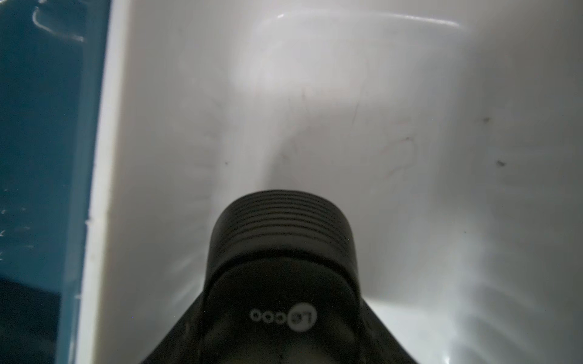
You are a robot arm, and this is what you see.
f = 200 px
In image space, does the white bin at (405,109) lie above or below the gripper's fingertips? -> Above
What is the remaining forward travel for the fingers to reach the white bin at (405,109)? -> Roughly 1.7 in
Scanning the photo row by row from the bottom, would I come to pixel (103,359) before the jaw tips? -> Yes
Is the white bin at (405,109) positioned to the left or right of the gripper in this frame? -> Right
